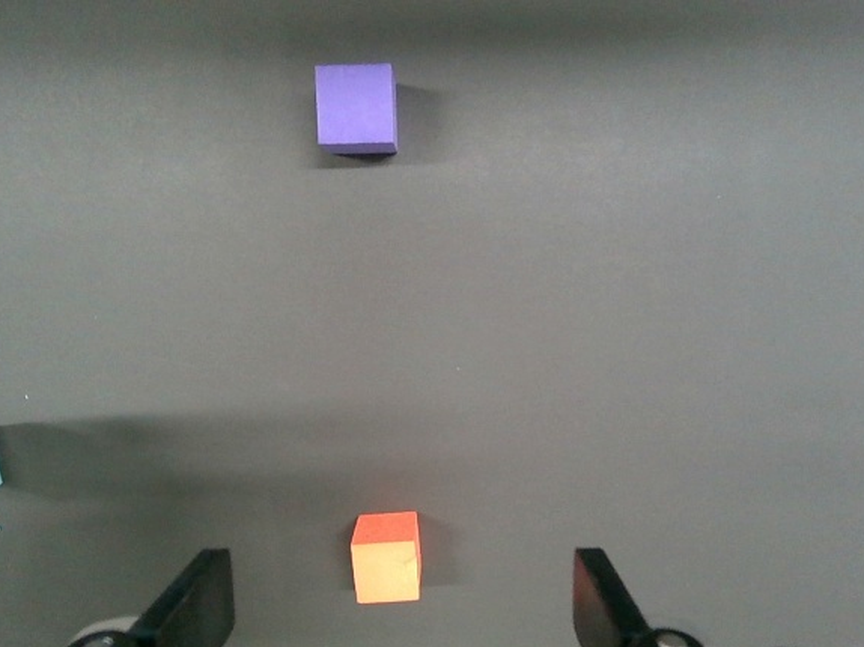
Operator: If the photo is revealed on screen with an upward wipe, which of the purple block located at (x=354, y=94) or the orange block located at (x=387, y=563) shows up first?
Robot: The orange block.
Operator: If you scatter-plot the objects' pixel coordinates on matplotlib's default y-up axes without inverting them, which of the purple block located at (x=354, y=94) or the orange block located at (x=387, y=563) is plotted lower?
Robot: The purple block.
